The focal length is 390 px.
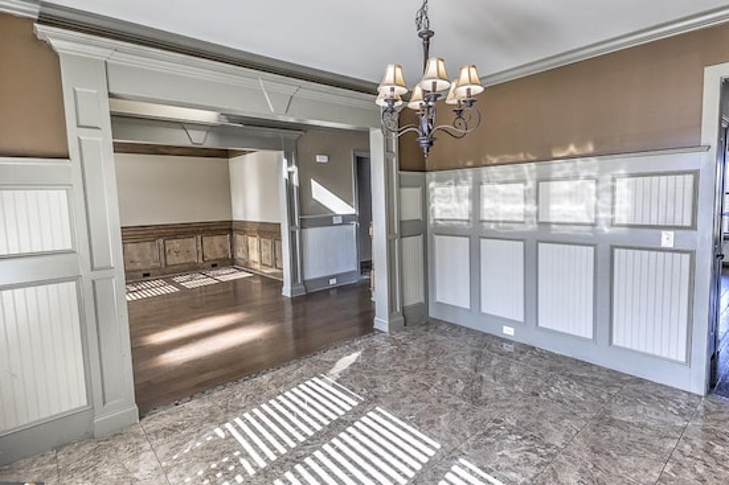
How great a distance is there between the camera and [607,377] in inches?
118

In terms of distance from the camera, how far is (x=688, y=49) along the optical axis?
8.37ft

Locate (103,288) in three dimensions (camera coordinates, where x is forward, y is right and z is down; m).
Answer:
(2.58, -1.64, 0.29)

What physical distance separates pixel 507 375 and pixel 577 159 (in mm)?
1869

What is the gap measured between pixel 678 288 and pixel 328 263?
4.65 meters

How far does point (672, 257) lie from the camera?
273 cm

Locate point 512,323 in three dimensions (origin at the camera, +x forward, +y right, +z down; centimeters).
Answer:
(378, 145, 78)

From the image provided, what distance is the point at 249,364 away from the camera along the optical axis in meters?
3.58

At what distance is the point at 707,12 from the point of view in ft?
7.81

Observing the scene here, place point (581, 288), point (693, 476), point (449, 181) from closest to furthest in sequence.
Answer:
point (693, 476) < point (581, 288) < point (449, 181)

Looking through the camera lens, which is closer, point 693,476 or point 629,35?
point 693,476

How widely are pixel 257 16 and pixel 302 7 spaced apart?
0.33m

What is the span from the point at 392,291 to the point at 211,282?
4117mm

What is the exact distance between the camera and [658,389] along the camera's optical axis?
2.79 m

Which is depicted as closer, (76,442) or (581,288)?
(76,442)

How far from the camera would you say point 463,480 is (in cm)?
203

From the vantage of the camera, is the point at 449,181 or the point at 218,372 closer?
the point at 218,372

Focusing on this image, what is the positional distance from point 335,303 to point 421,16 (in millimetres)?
3988

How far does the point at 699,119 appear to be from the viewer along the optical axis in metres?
2.54

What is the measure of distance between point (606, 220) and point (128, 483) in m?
3.59

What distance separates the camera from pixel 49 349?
2455 mm

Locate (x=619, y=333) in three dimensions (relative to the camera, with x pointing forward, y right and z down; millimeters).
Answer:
(3065, 2047, 727)

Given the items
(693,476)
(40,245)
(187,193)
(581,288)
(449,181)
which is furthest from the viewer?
(187,193)
